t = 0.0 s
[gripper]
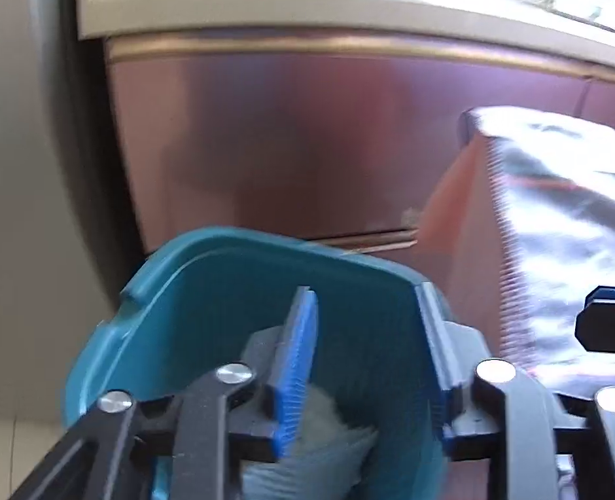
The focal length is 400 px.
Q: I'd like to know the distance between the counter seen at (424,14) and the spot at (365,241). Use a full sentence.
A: Between the counter seen at (424,14) and the spot at (365,241), the distance is 34.7 centimetres.
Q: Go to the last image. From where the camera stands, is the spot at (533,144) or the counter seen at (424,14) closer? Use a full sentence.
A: In the comparison between the spot at (533,144) and the counter seen at (424,14), the closer to the camera is the spot at (533,144).
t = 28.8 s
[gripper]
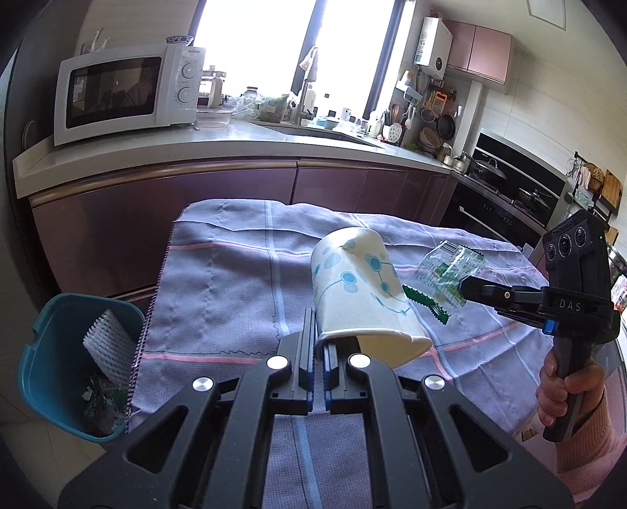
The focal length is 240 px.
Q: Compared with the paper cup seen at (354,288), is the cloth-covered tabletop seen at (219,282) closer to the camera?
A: no
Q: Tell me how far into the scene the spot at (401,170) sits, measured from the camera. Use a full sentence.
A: The range from the camera to the spot at (401,170) is 104.4 centimetres.
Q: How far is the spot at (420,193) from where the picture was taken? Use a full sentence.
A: The distance from the camera to the spot at (420,193) is 135.5 centimetres.
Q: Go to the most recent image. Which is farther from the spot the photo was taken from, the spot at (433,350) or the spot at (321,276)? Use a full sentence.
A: Between the spot at (433,350) and the spot at (321,276), the object deeper in the scene is the spot at (433,350).
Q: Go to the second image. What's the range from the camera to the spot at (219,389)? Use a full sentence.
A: The distance between the lens and the spot at (219,389) is 6.6 centimetres.
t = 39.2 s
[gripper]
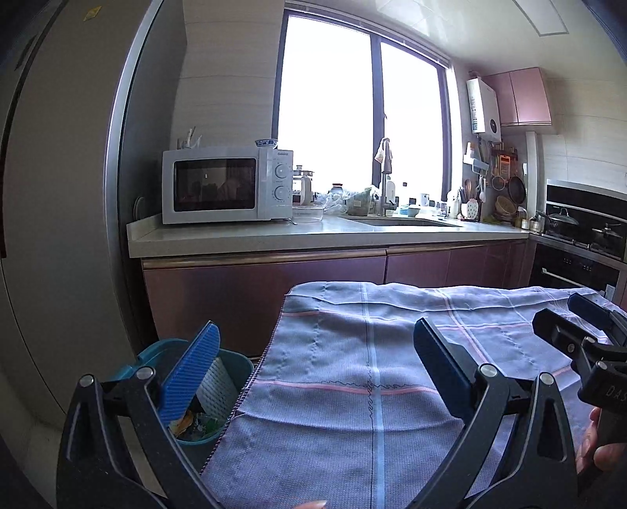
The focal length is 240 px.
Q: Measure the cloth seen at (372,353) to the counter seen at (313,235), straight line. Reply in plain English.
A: Straight-line distance, the cloth seen at (372,353) to the counter seen at (313,235): 41.3 centimetres.
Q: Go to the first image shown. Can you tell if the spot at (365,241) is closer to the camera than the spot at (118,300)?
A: no
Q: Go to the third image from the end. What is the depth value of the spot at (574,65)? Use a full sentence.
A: Measured from the camera, the spot at (574,65) is 47.1 centimetres away.
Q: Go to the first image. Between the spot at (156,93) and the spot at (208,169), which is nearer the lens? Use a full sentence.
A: The spot at (208,169) and the spot at (156,93) differ in depth, and the closer of them is the spot at (156,93).
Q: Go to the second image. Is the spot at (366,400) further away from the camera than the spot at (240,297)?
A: no
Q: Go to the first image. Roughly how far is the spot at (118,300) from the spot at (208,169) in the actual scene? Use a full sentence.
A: The distance separating the spot at (118,300) and the spot at (208,169) is roughly 23.1 centimetres.
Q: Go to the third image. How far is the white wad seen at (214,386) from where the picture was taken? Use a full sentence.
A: The estimated depth of the white wad seen at (214,386) from the camera is 29.3 centimetres.
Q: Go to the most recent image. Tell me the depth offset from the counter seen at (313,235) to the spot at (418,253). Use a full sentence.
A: The distance from the camera to the spot at (418,253) exceeds that to the counter seen at (313,235) by 15.1 centimetres.
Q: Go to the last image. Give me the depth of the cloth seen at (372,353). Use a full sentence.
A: Along the camera's viewing axis, the cloth seen at (372,353) is 27.7 centimetres out.
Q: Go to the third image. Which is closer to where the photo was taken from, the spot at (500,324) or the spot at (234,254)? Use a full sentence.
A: Out of the spot at (500,324) and the spot at (234,254), closest to the camera is the spot at (500,324).
